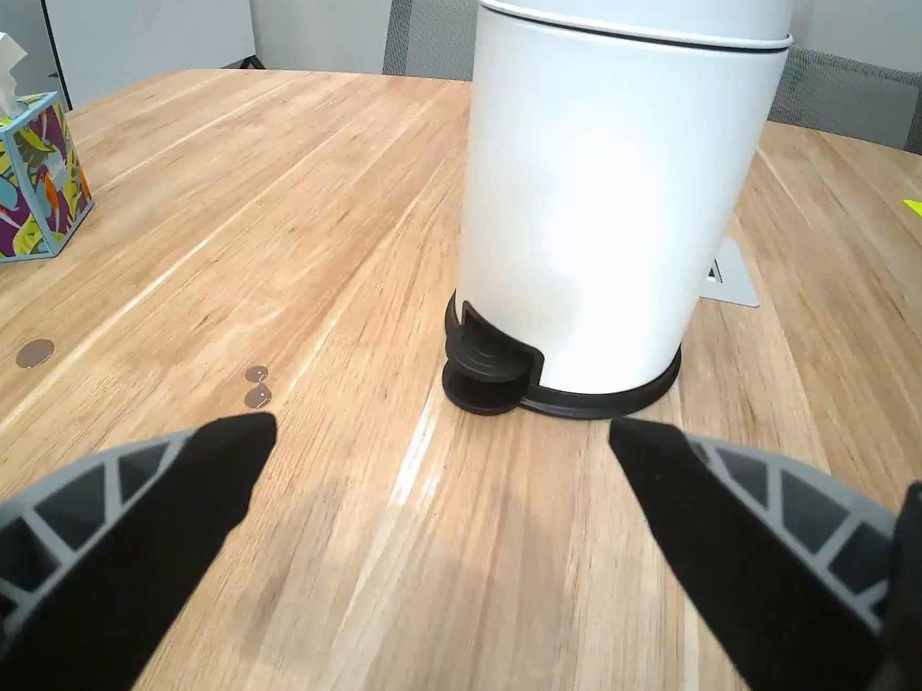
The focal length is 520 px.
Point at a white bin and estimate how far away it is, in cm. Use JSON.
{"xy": [631, 60], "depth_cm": 21.3}
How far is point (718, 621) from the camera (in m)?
0.069
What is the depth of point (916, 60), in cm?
198.1
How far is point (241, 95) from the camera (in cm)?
88.3
